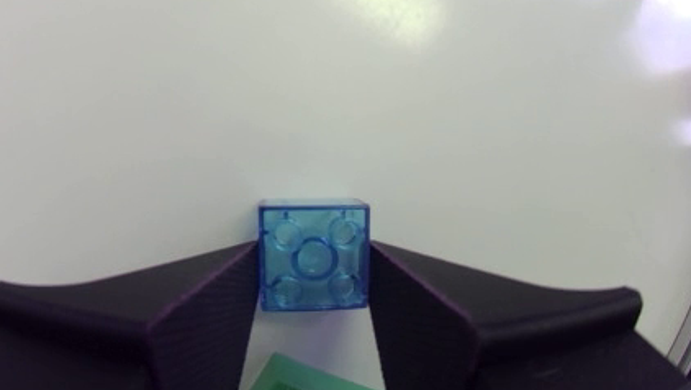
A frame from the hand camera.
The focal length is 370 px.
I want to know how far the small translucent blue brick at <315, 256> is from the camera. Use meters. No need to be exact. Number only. 0.10
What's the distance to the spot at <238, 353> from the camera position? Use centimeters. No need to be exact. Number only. 8
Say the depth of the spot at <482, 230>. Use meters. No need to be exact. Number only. 0.13
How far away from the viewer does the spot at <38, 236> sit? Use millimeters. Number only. 101
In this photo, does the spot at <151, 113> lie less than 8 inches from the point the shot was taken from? yes
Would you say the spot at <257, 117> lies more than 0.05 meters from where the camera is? yes
